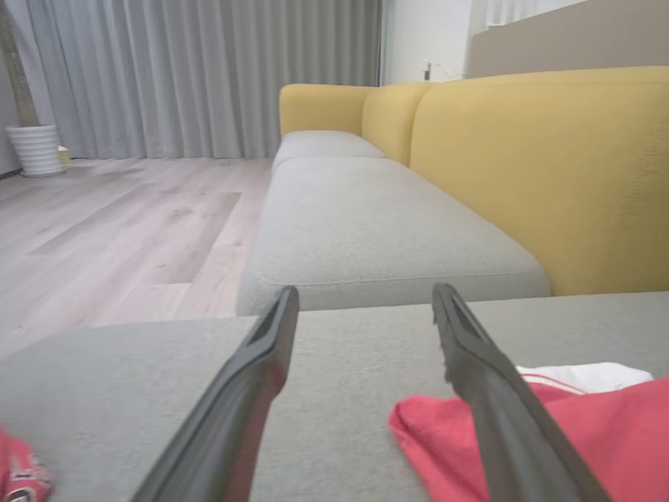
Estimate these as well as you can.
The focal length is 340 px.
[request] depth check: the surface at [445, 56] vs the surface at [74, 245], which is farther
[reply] The surface at [445, 56].
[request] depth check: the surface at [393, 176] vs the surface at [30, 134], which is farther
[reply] The surface at [30, 134].
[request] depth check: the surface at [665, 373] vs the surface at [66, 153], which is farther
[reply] The surface at [66, 153].
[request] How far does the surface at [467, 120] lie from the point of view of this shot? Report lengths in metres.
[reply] About 1.00 m.
